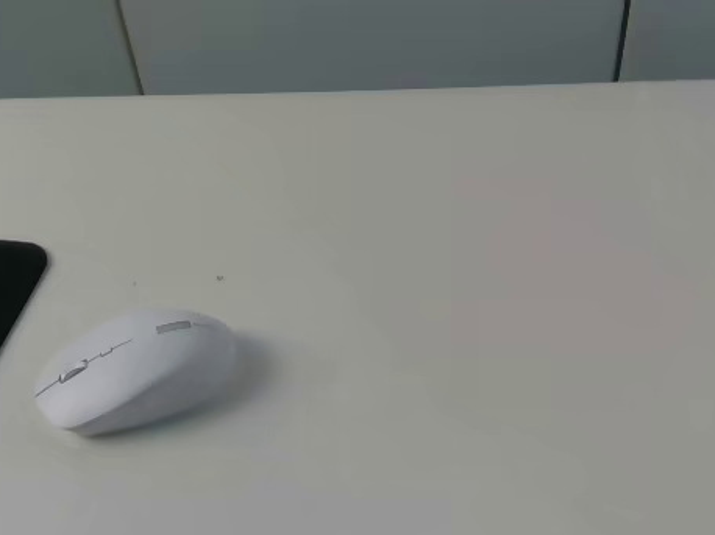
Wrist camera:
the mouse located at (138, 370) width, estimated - 5.8cm
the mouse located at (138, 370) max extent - 10.6cm
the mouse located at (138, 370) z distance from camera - 46.7cm
